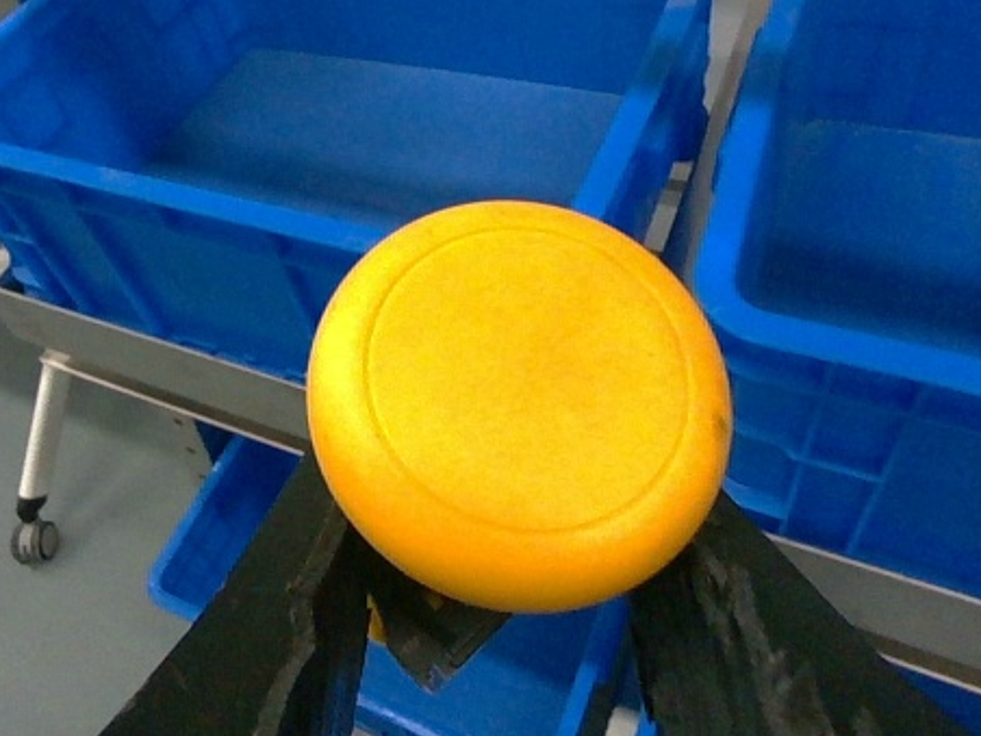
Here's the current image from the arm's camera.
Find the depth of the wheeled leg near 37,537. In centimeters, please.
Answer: About 127.0 centimeters
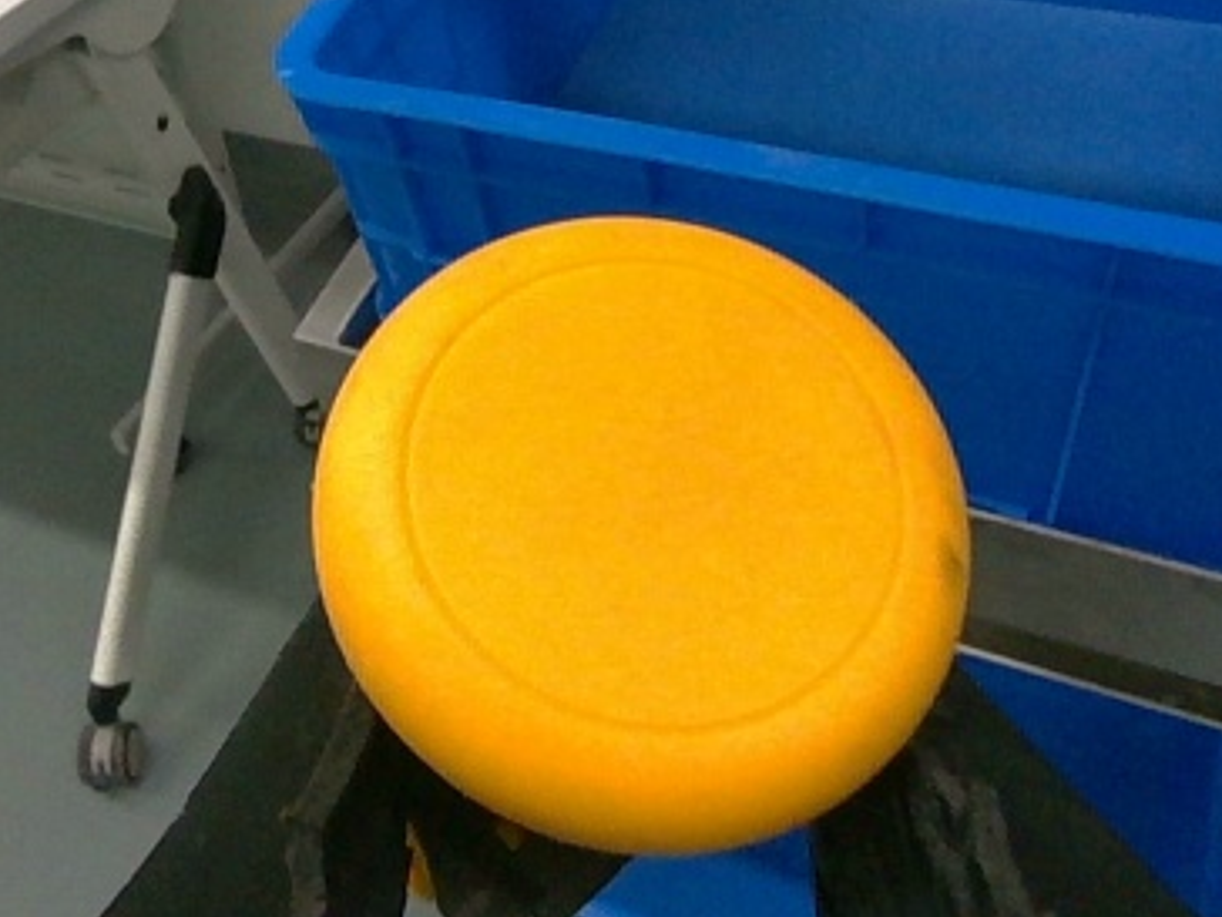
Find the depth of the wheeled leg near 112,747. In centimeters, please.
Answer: About 122.3 centimeters
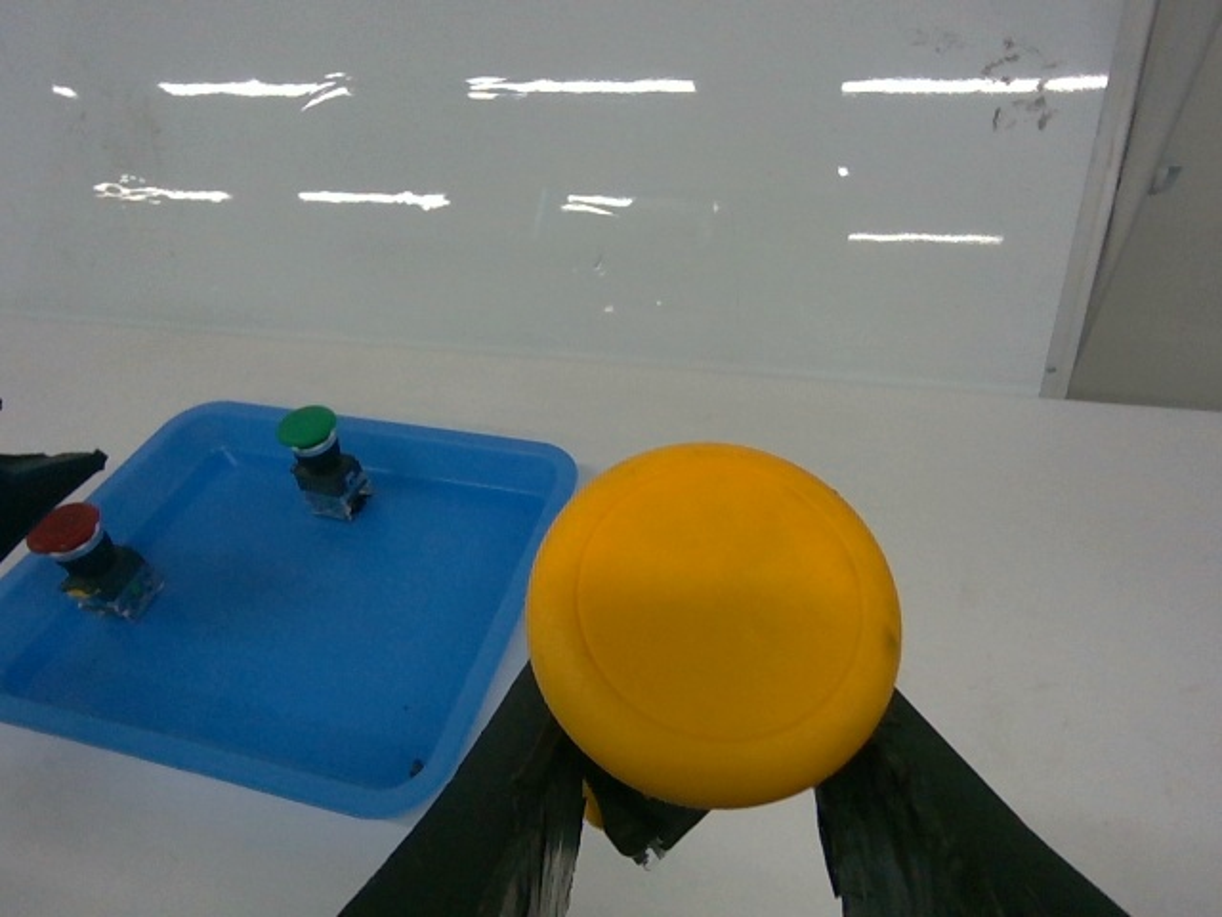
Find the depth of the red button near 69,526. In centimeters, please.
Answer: About 43.0 centimeters
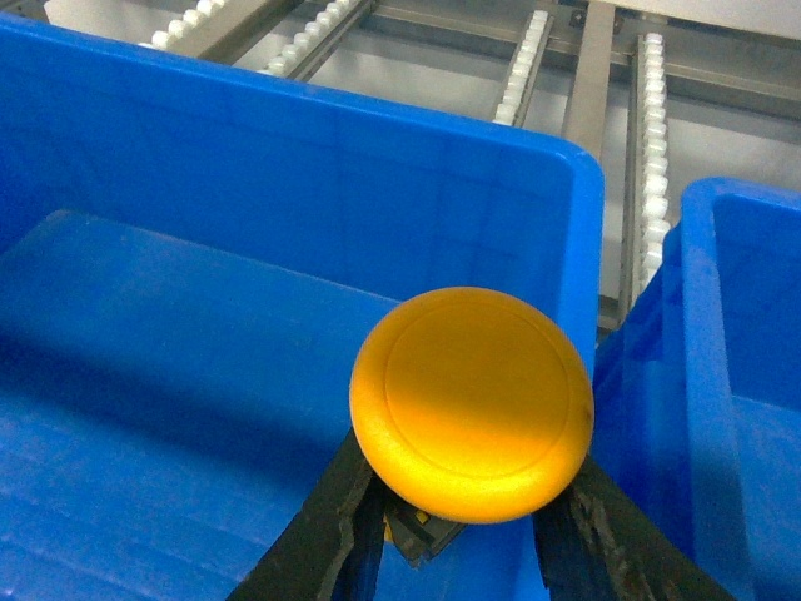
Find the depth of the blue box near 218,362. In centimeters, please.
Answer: About 35.2 centimeters
